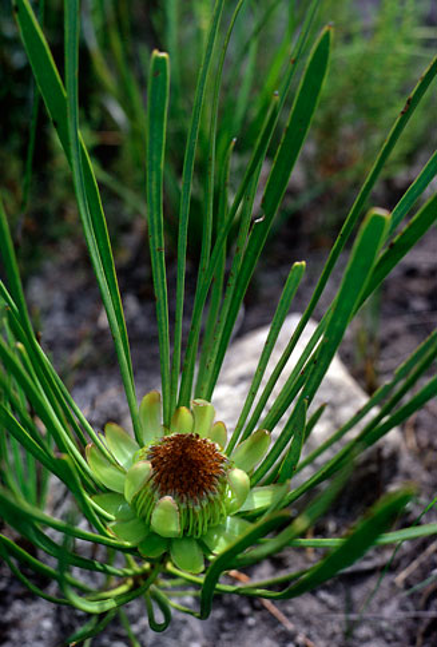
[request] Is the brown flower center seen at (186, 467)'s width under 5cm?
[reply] yes
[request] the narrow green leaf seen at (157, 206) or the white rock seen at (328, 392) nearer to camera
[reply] the narrow green leaf
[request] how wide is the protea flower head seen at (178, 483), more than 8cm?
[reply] no
